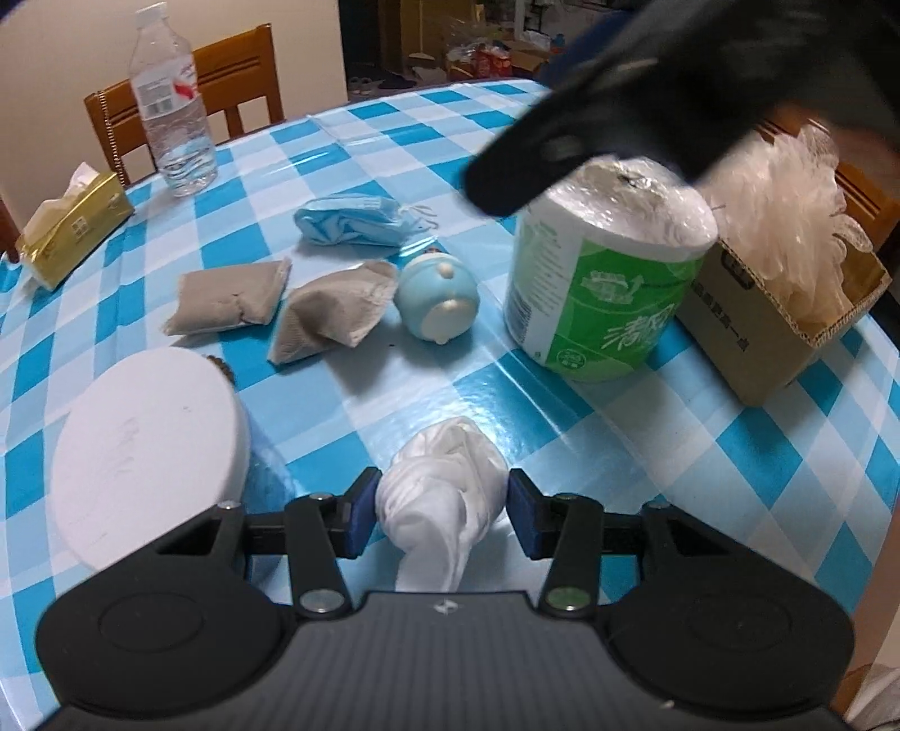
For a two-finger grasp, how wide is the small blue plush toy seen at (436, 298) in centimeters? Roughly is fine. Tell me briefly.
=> About 4 centimeters across.
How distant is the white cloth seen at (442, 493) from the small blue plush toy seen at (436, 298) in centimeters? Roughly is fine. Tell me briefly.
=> Somewhere around 11 centimeters.
